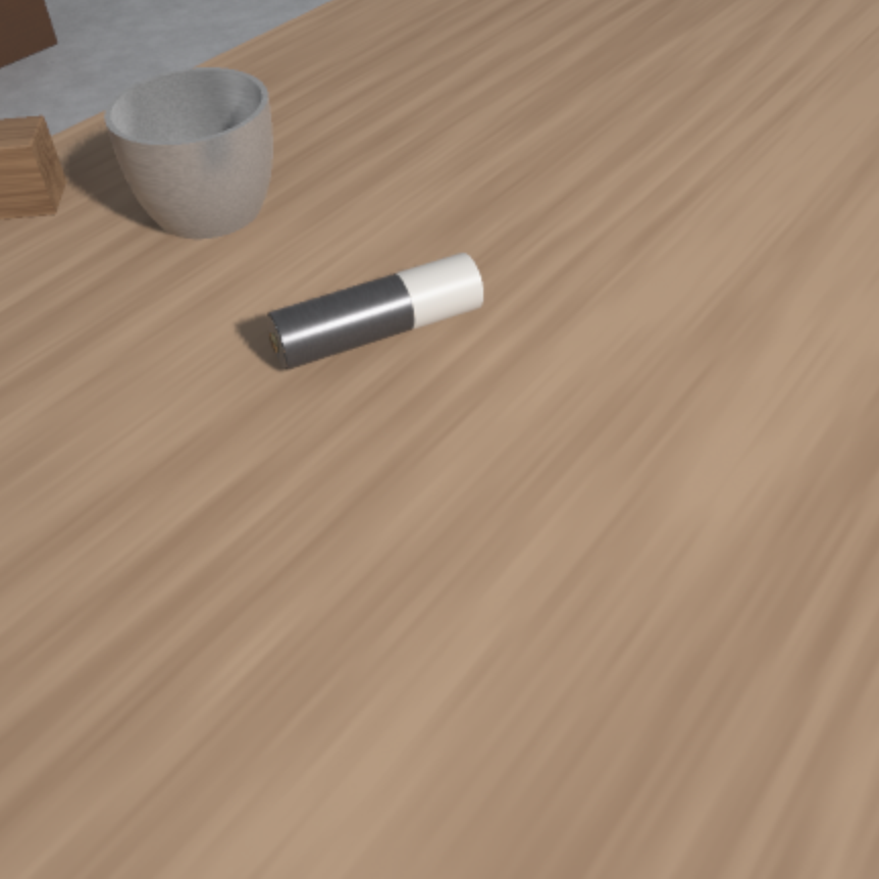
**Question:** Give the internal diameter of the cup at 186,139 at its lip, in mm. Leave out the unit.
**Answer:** 52

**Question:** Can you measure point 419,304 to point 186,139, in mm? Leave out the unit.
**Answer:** 133

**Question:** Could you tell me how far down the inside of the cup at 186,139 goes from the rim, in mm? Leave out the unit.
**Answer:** 39

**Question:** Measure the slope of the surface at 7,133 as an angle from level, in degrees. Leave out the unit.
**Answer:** 0

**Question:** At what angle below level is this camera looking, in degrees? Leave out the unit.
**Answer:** 48

